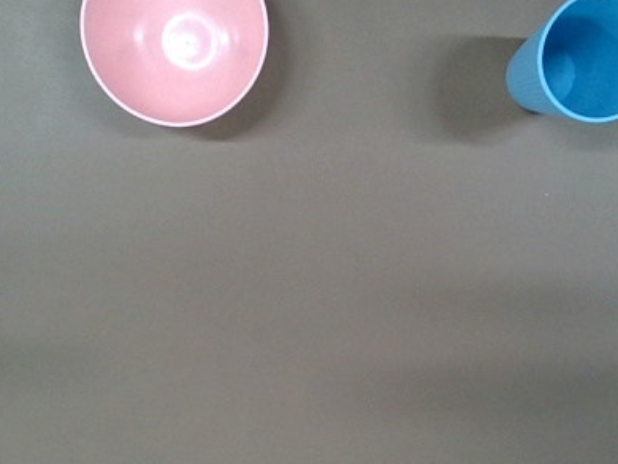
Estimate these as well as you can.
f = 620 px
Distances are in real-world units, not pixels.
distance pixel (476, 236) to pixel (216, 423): 28.0cm.
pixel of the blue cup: (591, 54)
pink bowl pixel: (171, 27)
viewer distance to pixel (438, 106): 50.8cm.
